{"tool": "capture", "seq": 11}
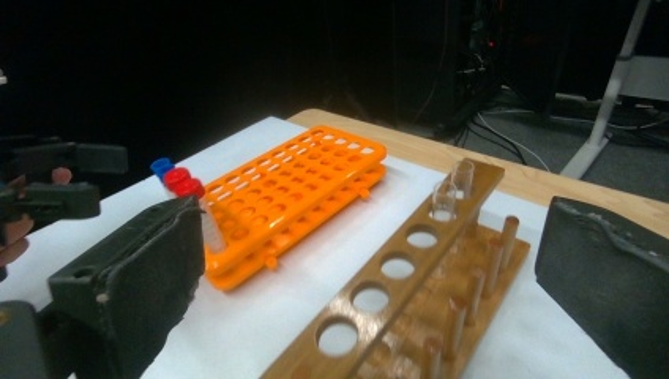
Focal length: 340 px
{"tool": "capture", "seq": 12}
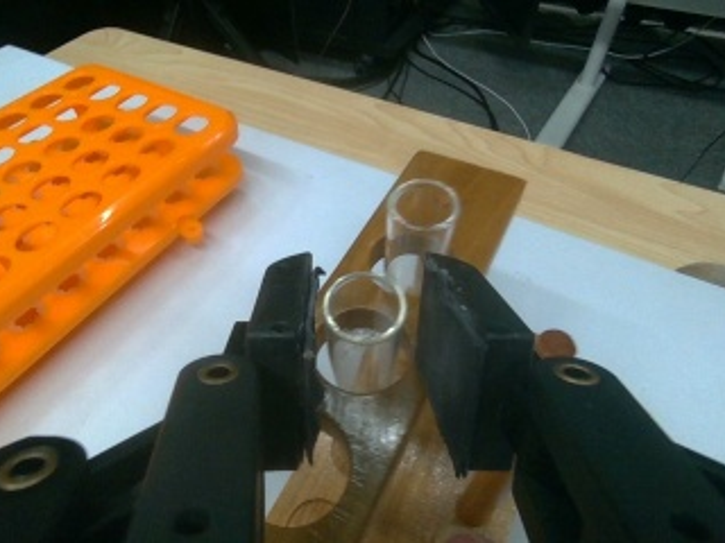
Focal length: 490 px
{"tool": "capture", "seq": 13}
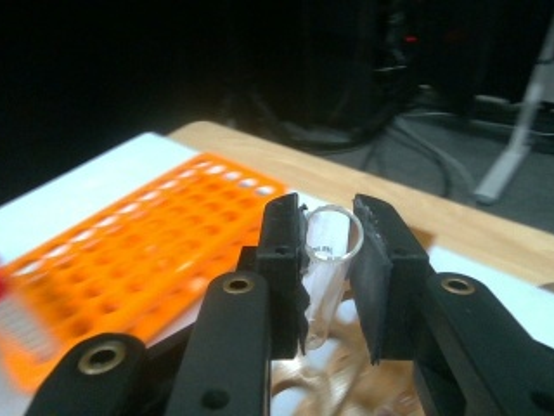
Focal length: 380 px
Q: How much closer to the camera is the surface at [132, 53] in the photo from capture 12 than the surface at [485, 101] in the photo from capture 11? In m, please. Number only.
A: 1.49
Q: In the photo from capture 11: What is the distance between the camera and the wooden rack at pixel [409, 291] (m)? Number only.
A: 0.20
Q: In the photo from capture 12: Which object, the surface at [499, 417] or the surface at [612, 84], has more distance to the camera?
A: surface at [612, 84]
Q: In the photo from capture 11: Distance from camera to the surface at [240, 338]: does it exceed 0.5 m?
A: no
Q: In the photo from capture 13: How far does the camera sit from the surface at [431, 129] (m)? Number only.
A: 1.77
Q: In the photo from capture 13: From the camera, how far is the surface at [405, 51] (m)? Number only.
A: 1.83
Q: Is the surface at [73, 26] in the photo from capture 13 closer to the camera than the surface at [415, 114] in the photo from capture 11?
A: yes
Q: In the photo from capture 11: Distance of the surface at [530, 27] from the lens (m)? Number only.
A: 1.59
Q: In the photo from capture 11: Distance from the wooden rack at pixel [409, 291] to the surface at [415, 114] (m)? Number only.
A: 1.56
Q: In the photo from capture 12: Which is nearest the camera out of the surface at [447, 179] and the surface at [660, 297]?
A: surface at [447, 179]
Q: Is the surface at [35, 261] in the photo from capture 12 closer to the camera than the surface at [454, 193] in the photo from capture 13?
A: yes
